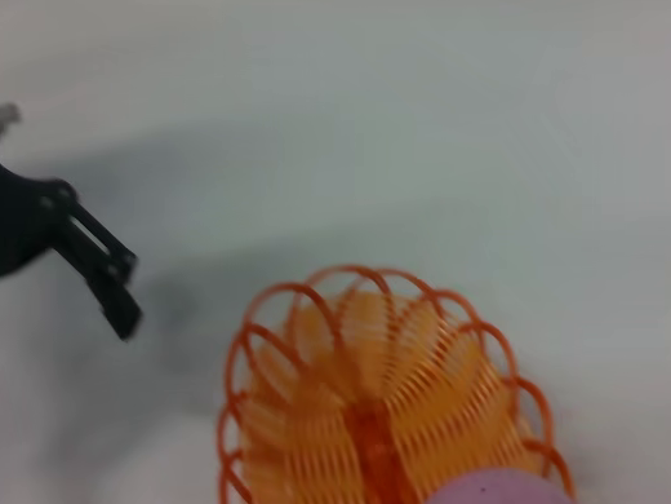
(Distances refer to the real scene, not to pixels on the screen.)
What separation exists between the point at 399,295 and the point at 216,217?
127mm

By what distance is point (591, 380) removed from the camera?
33.7 cm

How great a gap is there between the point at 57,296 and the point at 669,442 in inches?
11.89

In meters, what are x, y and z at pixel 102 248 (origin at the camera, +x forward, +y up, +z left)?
(0.328, 0.001, 0.097)

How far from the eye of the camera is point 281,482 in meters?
0.300

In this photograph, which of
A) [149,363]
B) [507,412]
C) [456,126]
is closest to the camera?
[507,412]

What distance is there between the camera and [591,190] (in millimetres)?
421

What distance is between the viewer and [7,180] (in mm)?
309

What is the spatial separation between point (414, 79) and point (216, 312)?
221 mm

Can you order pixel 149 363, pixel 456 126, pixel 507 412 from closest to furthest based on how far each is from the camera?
pixel 507 412 → pixel 149 363 → pixel 456 126

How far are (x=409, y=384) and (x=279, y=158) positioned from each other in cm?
19.5

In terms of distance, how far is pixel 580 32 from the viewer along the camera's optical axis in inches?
20.94

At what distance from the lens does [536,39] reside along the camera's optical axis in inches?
20.99

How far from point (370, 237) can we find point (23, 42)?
0.366m

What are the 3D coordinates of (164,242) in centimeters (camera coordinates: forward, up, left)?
(43.5, 0.5, 9.5)

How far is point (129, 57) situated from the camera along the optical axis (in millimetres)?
583

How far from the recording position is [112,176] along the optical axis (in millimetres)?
483

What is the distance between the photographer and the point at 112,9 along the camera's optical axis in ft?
2.104

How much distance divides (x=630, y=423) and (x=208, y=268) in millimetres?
220

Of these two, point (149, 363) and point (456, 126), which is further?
point (456, 126)

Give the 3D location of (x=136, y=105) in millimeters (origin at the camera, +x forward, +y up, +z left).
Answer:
(536, 100, 135)

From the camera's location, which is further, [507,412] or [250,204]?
[250,204]

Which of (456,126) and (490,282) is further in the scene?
(456,126)
